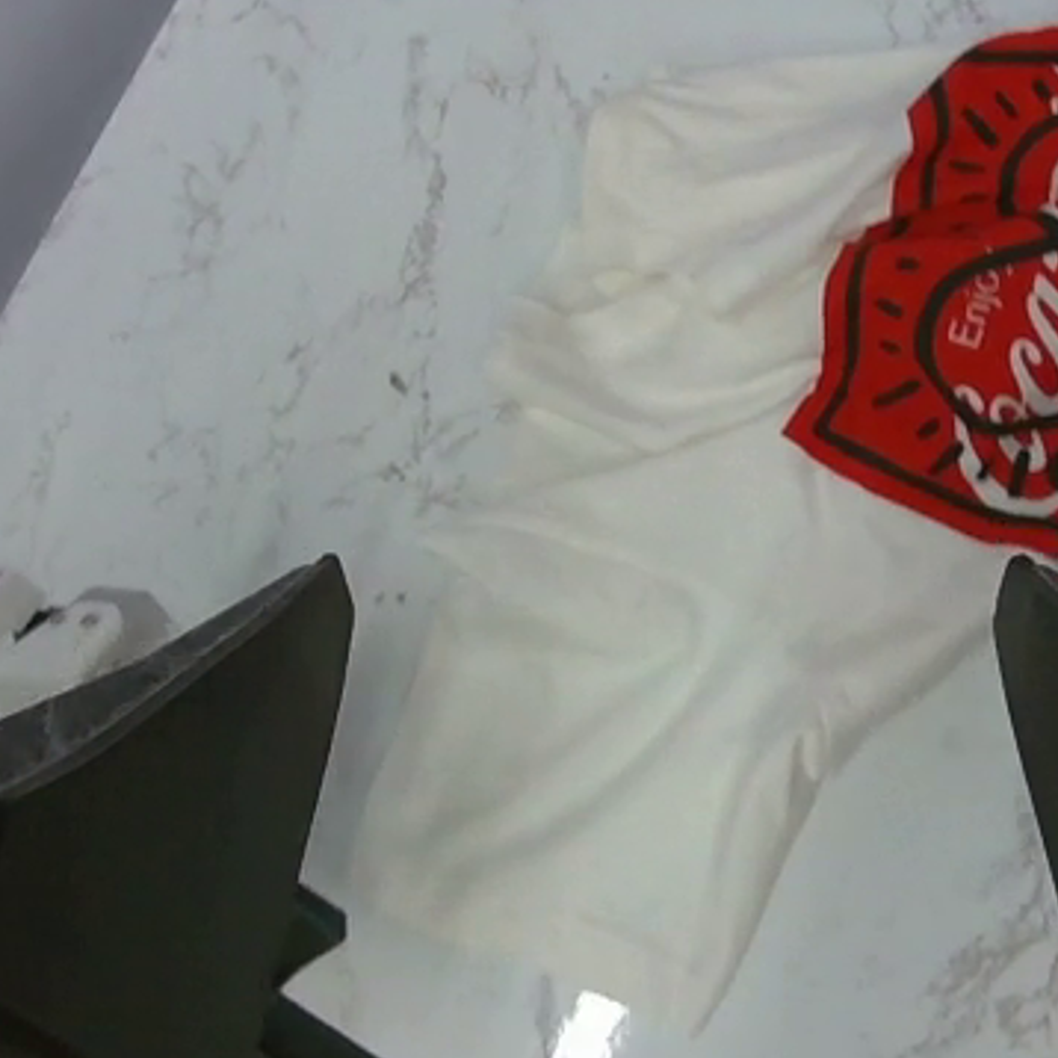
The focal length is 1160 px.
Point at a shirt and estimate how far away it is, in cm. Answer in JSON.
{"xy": [660, 580], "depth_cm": 52.9}
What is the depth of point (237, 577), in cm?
59.5
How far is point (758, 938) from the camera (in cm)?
47.2
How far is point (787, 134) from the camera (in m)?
0.580
